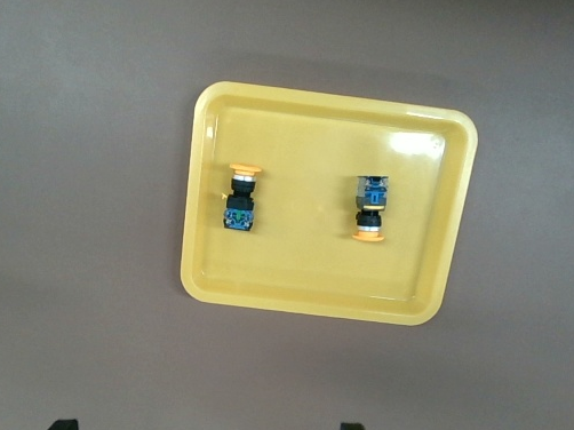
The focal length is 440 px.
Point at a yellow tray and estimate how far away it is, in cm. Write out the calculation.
Pixel: (300, 261)
Endpoints: (188, 188), (458, 221)
Size in the image = √((458 - 188)² + (221 - 188)²) = 272 px
Actual size ≈ 32.9 cm
Depth = focal length · actual size / size in the image = 440 · 32.9 / 272 = 53.2 cm
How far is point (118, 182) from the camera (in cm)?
55.6
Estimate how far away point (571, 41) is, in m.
0.513
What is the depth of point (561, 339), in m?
0.592
